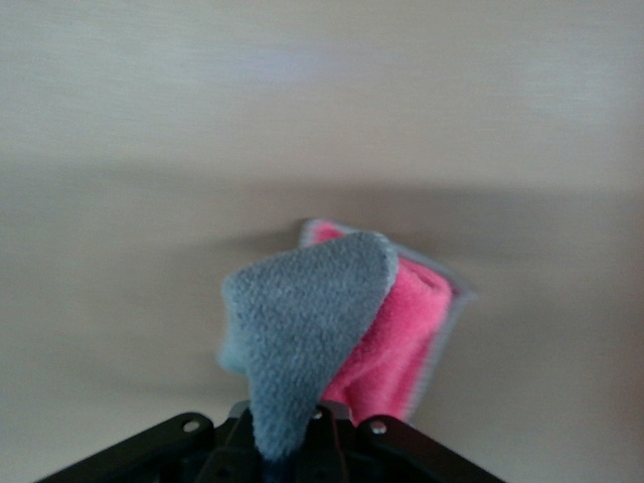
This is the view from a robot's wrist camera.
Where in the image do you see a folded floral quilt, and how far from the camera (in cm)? Not in frame
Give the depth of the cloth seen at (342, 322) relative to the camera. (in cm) 12.2 centimeters
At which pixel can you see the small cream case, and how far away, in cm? Small cream case not found
